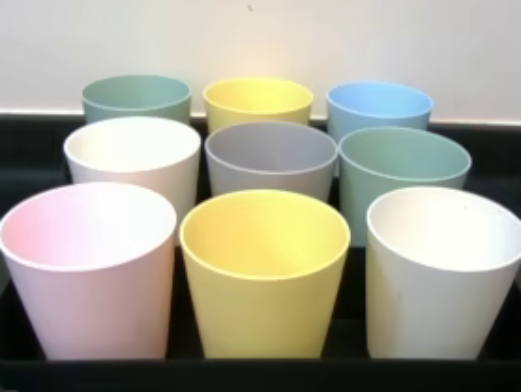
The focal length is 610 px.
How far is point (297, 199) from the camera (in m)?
0.29
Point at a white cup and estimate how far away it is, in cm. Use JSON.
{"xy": [446, 244], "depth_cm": 31.0}
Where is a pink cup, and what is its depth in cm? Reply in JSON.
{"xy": [85, 237], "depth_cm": 29.6}
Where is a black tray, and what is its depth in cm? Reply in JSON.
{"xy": [184, 385], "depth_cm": 27.1}
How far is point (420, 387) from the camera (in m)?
0.28
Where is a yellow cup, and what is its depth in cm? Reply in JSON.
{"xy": [263, 237], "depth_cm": 30.1}
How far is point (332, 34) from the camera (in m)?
0.46
